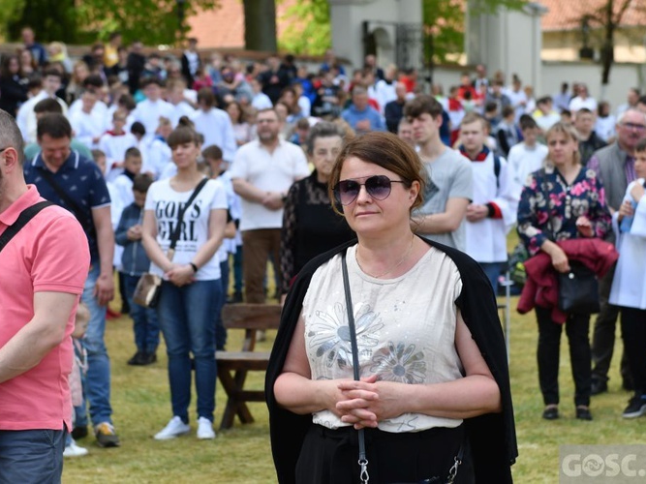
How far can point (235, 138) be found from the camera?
90.7 ft

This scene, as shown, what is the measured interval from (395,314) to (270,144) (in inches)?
505

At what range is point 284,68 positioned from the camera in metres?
38.3

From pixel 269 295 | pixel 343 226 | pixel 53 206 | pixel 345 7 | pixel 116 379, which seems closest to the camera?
pixel 53 206

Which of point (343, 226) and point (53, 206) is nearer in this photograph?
point (53, 206)

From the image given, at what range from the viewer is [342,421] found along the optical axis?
5865 millimetres

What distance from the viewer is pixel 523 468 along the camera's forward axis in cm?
1163

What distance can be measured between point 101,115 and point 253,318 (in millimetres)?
12729

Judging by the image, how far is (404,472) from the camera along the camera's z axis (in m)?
5.86

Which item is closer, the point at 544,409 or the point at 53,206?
the point at 53,206

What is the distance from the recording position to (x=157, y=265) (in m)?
13.0

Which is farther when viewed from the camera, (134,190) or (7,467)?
(134,190)

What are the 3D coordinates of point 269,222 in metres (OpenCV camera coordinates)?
(-0.53, -0.20, 18.86)

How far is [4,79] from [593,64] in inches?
1887

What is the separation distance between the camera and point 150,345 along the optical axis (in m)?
18.1

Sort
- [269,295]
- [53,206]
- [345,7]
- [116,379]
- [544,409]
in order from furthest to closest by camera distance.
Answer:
[345,7] → [269,295] → [116,379] → [544,409] → [53,206]

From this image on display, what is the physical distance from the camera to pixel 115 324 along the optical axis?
69.2 feet

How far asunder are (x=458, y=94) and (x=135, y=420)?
30.8 metres

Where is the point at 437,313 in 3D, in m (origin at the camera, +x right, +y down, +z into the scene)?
(0.36, 0.22, 5.87)

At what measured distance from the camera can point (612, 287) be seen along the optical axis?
1369 centimetres

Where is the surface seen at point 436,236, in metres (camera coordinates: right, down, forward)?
(0.72, -0.03, 12.02)

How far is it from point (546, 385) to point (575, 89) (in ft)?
127

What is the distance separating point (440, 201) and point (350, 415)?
6.22m
